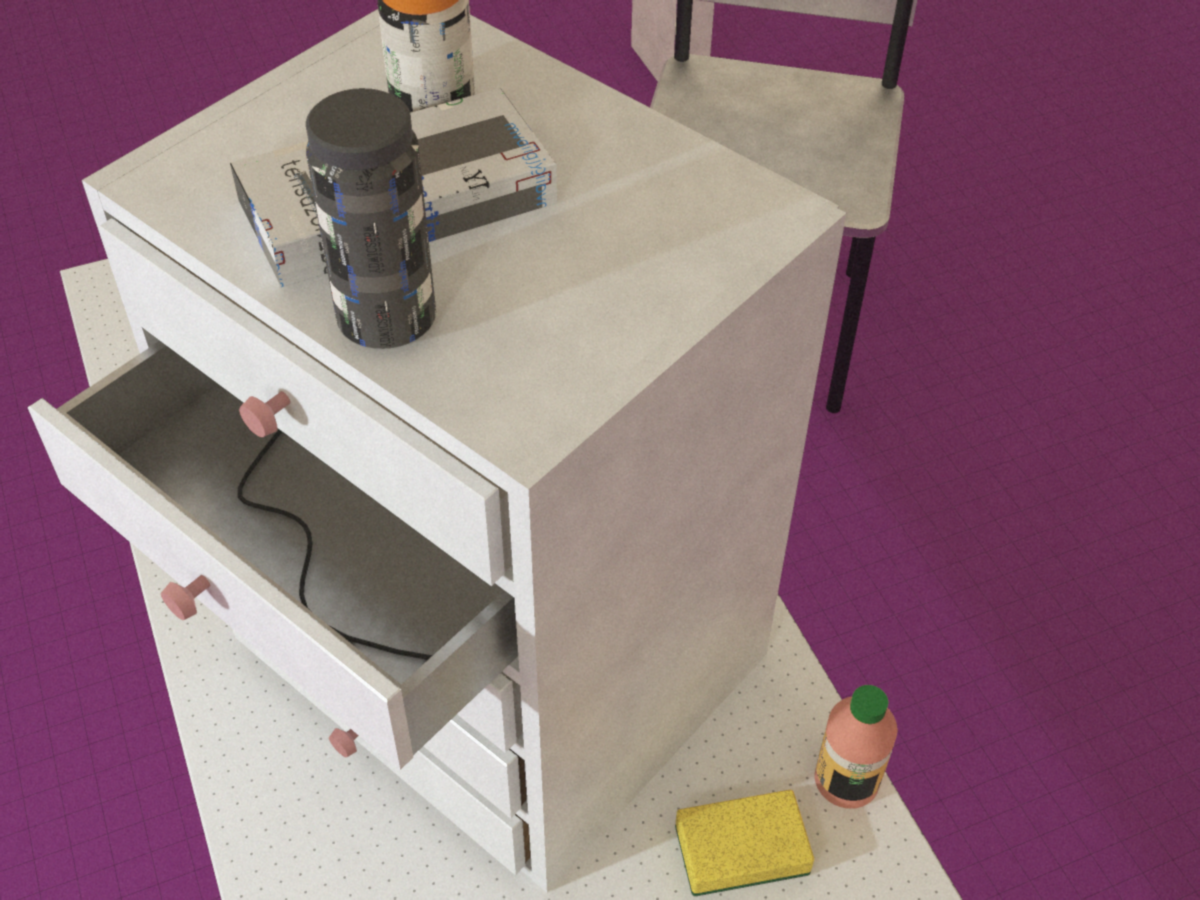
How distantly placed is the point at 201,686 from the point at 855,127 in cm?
162.2

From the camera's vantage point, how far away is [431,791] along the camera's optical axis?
1.233 metres

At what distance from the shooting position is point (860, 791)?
1252 millimetres

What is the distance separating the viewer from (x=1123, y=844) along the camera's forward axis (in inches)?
84.04

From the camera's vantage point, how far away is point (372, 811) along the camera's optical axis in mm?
1270

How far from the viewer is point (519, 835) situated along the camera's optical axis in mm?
1169

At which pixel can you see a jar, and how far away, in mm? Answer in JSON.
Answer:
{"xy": [371, 216], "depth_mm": 791}

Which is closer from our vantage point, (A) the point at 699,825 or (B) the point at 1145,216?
(A) the point at 699,825

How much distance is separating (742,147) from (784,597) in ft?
2.537

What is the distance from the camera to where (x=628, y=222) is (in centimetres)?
95.6

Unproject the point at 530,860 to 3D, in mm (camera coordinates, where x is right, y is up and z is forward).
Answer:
(-59, -350, 1224)

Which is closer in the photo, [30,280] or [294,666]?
[294,666]

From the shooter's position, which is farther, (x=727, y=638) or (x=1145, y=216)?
(x=1145, y=216)

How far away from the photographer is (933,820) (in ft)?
7.076

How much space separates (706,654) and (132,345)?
0.805 meters

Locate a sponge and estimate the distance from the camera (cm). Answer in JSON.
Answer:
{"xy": [743, 842], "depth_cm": 122.2}

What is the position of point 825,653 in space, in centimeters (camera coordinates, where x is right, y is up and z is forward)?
(36.9, -33.3, 234.6)

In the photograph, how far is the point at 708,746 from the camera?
131.5 cm

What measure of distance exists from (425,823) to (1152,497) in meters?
1.749
